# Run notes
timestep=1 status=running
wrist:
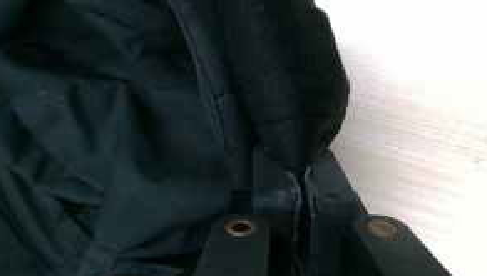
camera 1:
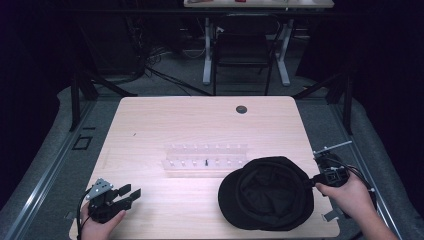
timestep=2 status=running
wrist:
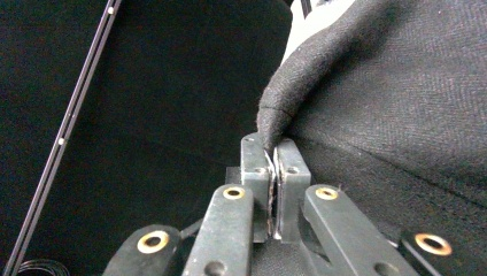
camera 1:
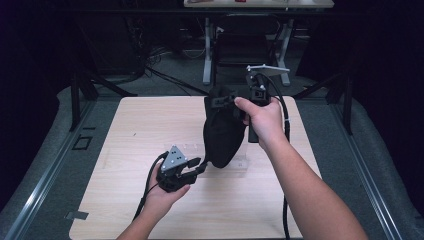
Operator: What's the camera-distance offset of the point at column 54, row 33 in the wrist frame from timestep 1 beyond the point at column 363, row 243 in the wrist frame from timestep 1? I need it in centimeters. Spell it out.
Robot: fifteen centimetres
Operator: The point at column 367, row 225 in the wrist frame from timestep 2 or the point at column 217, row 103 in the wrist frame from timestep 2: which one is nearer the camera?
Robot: the point at column 367, row 225 in the wrist frame from timestep 2
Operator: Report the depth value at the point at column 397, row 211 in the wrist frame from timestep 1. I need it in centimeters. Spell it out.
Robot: nineteen centimetres
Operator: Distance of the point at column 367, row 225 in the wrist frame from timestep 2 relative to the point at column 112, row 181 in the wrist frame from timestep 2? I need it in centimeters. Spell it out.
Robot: one hundred twenty-two centimetres
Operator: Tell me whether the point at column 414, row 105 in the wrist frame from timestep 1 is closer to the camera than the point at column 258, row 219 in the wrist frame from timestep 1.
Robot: no
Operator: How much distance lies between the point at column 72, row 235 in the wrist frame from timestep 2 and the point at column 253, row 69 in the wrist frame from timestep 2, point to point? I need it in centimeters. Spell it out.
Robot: one hundred fourteen centimetres
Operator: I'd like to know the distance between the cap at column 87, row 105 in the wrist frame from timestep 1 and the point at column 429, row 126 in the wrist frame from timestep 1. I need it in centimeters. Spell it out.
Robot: nineteen centimetres
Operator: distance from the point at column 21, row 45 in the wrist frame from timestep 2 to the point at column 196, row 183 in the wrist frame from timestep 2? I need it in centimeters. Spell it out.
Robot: eighty-eight centimetres
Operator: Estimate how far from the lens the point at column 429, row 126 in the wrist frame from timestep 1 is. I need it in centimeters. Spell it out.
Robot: nineteen centimetres
